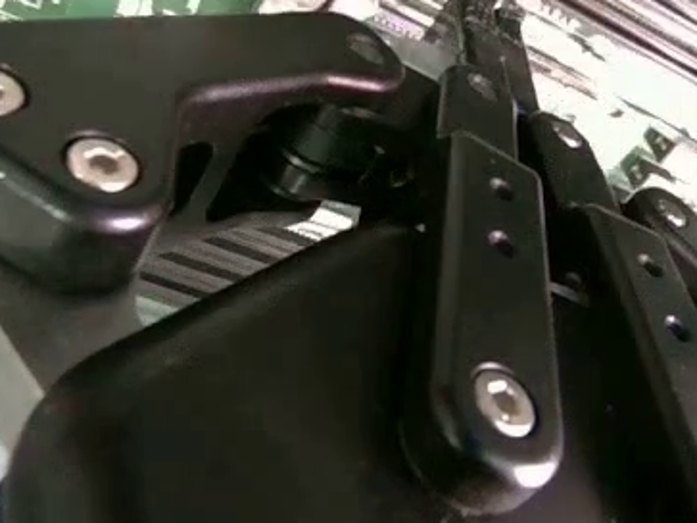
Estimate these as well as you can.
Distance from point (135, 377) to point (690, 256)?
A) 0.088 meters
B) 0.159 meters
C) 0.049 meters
A
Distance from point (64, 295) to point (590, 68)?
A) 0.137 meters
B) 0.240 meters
A
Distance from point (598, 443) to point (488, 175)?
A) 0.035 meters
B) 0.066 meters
A
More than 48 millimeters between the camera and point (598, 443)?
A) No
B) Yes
B
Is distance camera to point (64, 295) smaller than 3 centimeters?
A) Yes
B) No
B
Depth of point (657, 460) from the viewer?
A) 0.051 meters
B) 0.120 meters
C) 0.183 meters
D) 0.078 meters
D
